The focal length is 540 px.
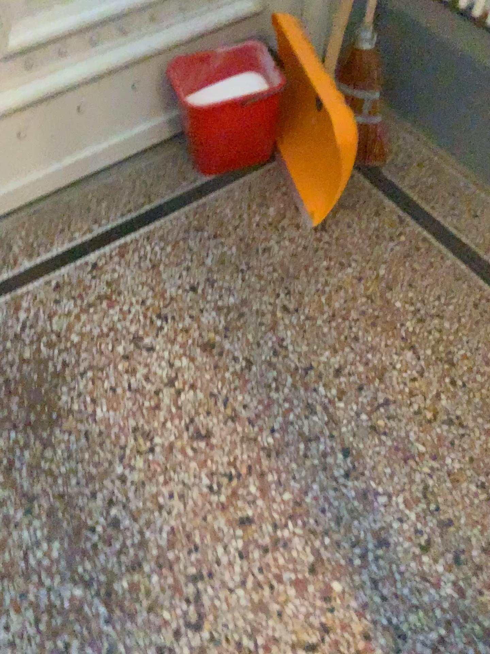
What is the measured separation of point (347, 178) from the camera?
1.65 meters

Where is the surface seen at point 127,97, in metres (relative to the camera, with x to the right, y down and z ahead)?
(-0.33, -0.64, 1.56)

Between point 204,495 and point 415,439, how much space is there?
0.48 m

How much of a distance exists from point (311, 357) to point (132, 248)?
596mm

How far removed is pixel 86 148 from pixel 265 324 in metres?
0.76

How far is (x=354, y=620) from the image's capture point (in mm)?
1019

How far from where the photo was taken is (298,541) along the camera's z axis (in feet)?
3.61

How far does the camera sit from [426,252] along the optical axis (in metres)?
1.49

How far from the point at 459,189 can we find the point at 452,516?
96 centimetres

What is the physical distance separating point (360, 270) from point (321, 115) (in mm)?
461

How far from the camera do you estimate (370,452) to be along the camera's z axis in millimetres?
1194

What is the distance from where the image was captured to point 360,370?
1.30 metres

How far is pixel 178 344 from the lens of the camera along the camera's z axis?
53.3 inches

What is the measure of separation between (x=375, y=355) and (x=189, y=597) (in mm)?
682

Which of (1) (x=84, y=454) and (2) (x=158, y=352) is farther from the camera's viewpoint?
(2) (x=158, y=352)

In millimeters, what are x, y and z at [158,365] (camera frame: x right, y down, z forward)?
(-210, 110, 1325)

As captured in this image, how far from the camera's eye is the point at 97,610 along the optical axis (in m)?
1.04

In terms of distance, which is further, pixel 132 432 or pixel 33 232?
pixel 33 232

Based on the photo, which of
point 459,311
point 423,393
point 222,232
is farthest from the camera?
point 222,232

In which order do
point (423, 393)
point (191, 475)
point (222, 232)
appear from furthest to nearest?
point (222, 232) > point (423, 393) > point (191, 475)

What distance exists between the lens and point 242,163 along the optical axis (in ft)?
5.36

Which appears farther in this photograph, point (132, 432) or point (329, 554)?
point (132, 432)

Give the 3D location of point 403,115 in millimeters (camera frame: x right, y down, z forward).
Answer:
(510, -656, 1729)
